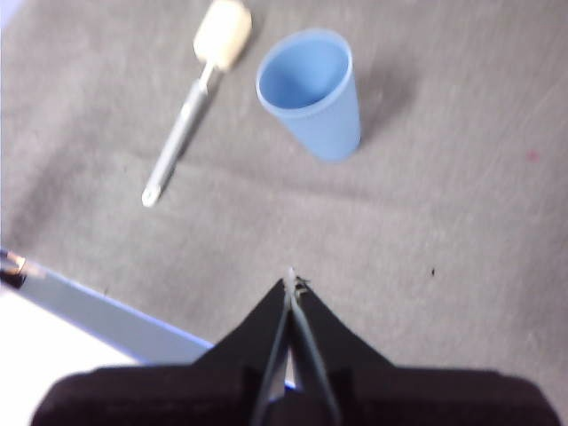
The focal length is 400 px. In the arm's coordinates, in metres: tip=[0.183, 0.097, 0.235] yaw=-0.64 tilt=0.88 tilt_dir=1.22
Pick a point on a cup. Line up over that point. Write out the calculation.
Cup: at (306, 89)
Spot straight below the gripper: (377, 361)
Error right in the picture ≈ -0.041 m
Error up in the picture ≈ 0.250 m
Picture right, in the arm's axes = (cos(yaw), sin(yaw)) = (cos(-0.64), sin(-0.64)) = (0.802, -0.597)
Picture up, in the arm's axes = (-sin(yaw), cos(yaw)) = (0.597, 0.802)
Move = error right * picture right + error up * picture up = -0.041 * (0.802, -0.597) + 0.250 * (0.597, 0.802) = (0.116, 0.225) m
Target = tip + move = (0.183, 0.097) + (0.116, 0.225) = (0.299, 0.322) m
Length of the move = sqrt(0.116^2 + 0.225^2) = 0.253 m
Lined up before moving (within 0.02 m)? 0.253 >= 0.02, so no
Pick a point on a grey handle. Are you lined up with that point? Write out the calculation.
Grey handle: at (188, 115)
Spot straight below the gripper: (377, 361)
Error right in the picture ≈ -0.202 m
Error up in the picture ≈ 0.287 m
Picture right, in the arm's axes = (cos(yaw), sin(yaw)) = (cos(-0.64), sin(-0.64)) = (0.802, -0.597)
Picture up, in the arm's axes = (-sin(yaw), cos(yaw)) = (0.597, 0.802)
Move = error right * picture right + error up * picture up = -0.202 * (0.802, -0.597) + 0.287 * (0.597, 0.802) = (0.009, 0.351) m
Target = tip + move = (0.183, 0.097) + (0.009, 0.351) = (0.192, 0.448) m
Length of the move = sqrt(0.009^2 + 0.351^2) = 0.351 m
Lined up (within 0.02 m)? 0.351 >= 0.02, so no
